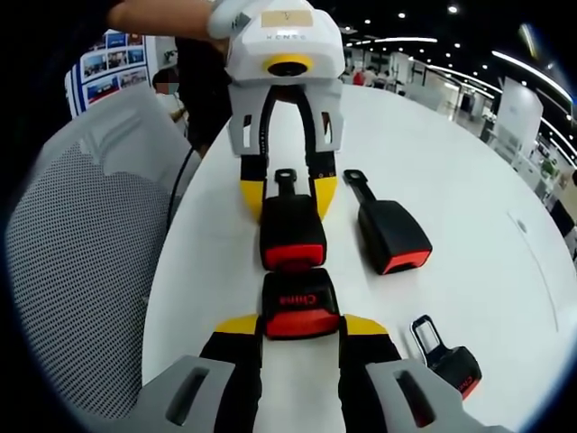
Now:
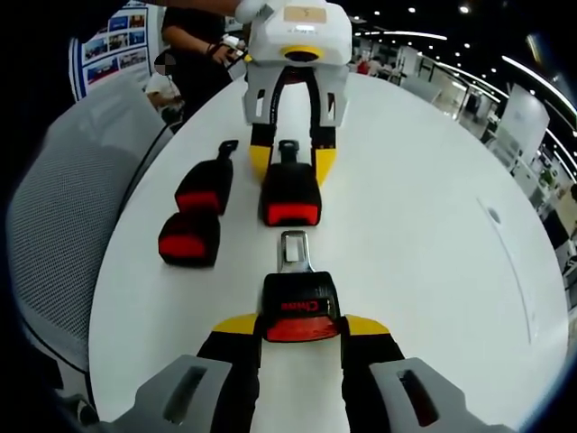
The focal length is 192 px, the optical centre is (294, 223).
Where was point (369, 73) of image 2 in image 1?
[365, 84]
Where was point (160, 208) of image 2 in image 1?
[222, 260]
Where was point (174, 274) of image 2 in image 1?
[278, 350]
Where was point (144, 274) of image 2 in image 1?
hidden
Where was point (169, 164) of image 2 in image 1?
[212, 197]
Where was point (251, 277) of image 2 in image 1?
hidden
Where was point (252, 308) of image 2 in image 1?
hidden
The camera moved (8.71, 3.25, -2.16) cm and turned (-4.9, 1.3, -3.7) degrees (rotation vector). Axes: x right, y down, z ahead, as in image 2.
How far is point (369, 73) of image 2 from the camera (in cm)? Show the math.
Match in image 1: (365, 84)
Lens distortion: too large to triangulate
Estimated depth ≈ 343.5 cm
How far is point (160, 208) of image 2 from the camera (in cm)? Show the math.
Match in image 1: (222, 260)
Lens distortion: too large to triangulate
Estimated depth ≈ 18.6 cm
